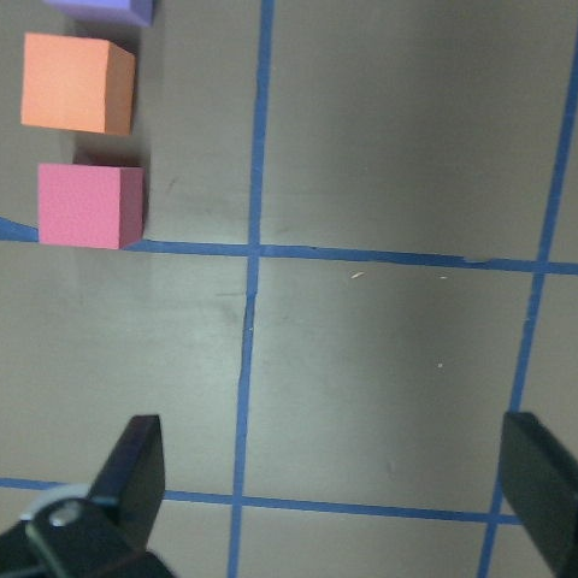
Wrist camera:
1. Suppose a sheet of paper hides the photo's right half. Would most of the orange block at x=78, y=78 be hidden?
no
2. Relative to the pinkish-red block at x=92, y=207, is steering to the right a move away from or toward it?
away from
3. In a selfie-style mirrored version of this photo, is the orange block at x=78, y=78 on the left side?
no
